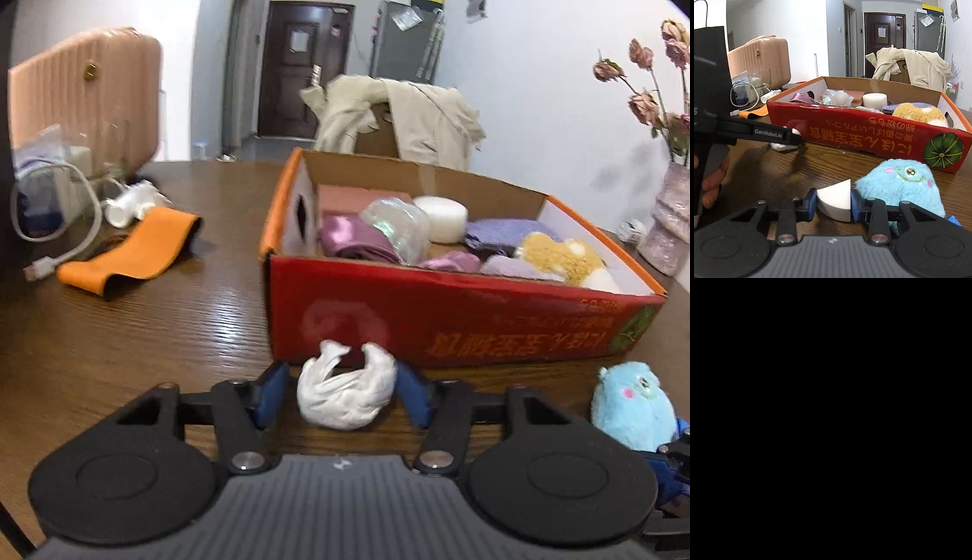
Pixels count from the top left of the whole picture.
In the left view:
> From this vantage point, how far off is the red cardboard box @ (453, 319)? Measure in centimeters. Leave out the unit.
15.5
> How far off is the red cardboard box @ (453, 319) from pixel (521, 307)? Measure in centimeters. Leave out the unit.
4.0
> Not the pixel distance, the real one: how far is pixel (525, 479) from pixel (540, 45)? Measure in centimeters. Leave out the unit.
161.6
